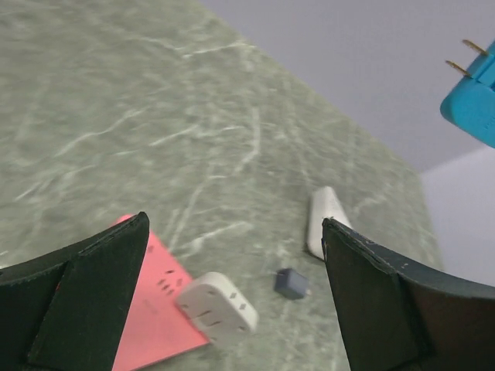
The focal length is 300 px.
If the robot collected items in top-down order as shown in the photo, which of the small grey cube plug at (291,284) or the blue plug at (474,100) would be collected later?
the small grey cube plug

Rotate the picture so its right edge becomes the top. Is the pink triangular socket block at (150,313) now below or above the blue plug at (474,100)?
below

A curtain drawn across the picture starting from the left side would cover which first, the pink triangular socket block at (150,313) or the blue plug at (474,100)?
the pink triangular socket block

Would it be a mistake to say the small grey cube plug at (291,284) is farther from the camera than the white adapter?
no

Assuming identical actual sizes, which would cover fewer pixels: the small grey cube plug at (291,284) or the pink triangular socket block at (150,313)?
the small grey cube plug

